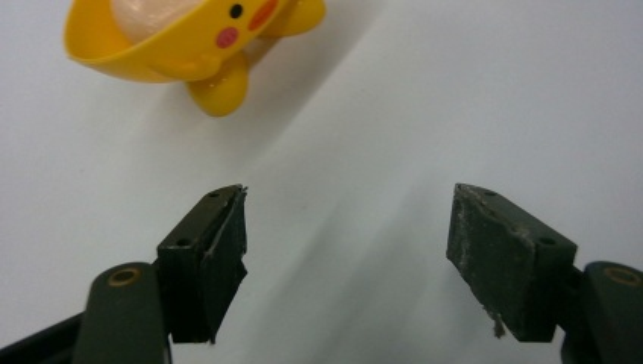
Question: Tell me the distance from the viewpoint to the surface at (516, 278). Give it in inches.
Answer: Close to 3 inches.

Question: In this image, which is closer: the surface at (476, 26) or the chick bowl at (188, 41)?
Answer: The chick bowl at (188, 41) is nearer the lens.

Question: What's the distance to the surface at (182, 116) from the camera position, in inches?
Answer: 7 inches or so.

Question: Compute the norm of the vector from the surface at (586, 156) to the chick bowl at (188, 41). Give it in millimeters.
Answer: Around 155 millimeters, point to point.

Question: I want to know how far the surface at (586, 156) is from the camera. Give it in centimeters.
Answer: 12 centimeters, roughly.

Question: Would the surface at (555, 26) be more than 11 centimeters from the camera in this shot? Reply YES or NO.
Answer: YES.

